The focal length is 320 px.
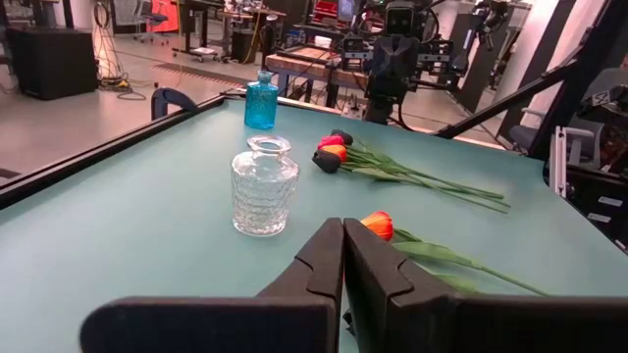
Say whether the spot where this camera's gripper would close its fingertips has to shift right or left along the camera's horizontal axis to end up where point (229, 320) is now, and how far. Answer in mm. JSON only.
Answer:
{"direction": "left", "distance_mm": 20}

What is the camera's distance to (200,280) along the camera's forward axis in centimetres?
27.9

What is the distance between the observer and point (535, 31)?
3349mm

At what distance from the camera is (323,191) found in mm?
455

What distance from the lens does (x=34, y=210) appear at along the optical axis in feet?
1.06

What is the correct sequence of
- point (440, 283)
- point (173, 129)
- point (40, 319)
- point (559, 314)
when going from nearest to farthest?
point (559, 314) → point (440, 283) → point (40, 319) → point (173, 129)

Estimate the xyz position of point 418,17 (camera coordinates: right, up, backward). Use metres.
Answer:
(0.170, 0.269, -0.524)

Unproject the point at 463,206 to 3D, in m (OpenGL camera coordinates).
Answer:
(0.225, -0.042, -0.483)

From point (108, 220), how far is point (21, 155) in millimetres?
2408

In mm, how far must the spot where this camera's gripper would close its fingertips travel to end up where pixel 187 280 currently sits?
219

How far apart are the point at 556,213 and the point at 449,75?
0.29m

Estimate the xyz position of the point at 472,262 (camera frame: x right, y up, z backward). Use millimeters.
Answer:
(174, -93, -352)

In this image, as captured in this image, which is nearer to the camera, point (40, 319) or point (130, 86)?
point (40, 319)

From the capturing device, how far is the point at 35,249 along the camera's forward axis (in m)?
0.28

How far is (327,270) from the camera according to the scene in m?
0.07

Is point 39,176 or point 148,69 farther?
point 148,69

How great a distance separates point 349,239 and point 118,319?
0.06 meters

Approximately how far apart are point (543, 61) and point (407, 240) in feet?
12.76

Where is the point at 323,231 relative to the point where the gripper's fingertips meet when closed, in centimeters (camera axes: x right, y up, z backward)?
(-0.8, 0.4, 1.7)

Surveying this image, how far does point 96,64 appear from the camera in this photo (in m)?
3.28

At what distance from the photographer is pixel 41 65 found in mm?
2794

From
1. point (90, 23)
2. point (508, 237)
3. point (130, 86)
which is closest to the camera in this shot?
point (508, 237)

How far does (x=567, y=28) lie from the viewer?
9.887 ft

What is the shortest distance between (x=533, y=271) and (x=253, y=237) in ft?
1.07

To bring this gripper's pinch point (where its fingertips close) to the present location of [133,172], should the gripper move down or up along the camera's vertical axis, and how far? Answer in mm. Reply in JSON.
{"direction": "up", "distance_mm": 28}

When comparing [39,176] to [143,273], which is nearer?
[143,273]

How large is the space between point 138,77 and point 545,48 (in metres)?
4.60
